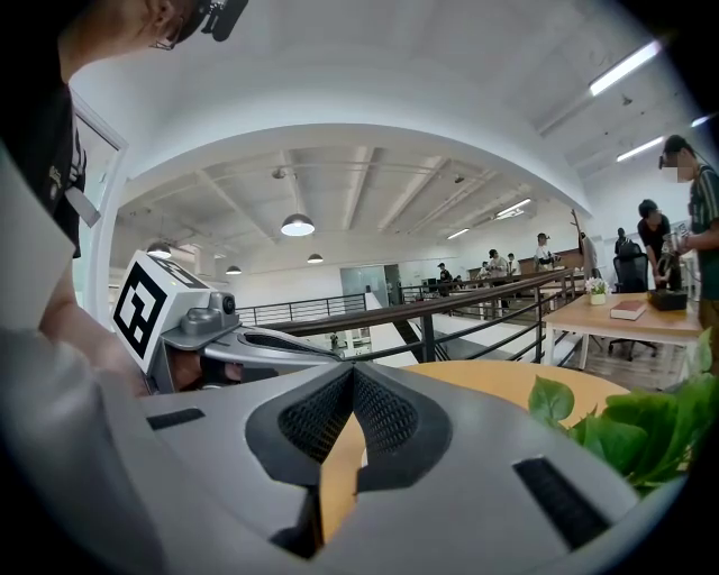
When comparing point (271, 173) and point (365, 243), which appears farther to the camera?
point (365, 243)

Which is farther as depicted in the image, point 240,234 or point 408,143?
point 240,234

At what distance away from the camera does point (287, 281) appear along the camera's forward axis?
5.89 meters

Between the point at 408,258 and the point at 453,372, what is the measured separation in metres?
6.17

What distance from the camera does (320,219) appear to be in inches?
220.55

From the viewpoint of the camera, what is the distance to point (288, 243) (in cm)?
601.4

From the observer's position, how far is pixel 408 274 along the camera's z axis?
625.2 centimetres

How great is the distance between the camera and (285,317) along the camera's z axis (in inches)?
227.13

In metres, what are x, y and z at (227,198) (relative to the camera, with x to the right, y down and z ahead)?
(-2.764, -1.797, 2.845)

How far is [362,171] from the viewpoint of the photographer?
3.28 m

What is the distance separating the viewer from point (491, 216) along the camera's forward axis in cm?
475.6

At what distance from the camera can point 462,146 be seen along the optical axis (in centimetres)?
105.7

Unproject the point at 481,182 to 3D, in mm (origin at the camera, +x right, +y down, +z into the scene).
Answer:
(3121, -2554, 3375)

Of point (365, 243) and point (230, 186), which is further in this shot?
point (365, 243)

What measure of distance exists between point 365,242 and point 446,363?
598.0cm

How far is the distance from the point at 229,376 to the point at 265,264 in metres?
6.68

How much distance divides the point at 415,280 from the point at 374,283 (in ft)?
5.10
